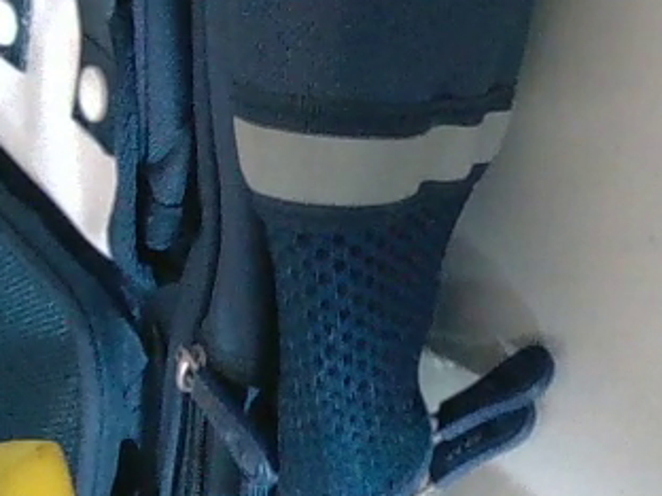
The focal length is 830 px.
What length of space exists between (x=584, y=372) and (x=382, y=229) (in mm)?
66

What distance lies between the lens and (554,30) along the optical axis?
16.7 centimetres

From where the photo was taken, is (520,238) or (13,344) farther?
(13,344)

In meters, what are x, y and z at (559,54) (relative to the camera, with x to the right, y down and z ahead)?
(0.048, -0.041, 0.167)

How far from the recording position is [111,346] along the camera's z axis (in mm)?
223

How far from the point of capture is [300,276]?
0.478 ft

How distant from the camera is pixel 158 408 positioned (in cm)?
22.8

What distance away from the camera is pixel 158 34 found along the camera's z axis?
17.3 centimetres

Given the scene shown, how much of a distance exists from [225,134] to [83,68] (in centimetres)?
6.6

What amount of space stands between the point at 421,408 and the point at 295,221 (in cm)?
5.2

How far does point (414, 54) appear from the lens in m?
0.126

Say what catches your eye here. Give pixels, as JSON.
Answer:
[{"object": "mesh shoulder strap", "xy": [363, 316]}]

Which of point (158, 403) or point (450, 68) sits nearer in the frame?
point (450, 68)

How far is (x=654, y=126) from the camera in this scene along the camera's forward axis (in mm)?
155

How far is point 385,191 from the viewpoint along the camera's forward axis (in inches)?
5.28

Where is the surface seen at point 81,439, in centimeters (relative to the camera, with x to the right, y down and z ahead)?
(-6.3, 4.9, 22.7)

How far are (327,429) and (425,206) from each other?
0.155 ft

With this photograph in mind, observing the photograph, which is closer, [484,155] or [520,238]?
[484,155]
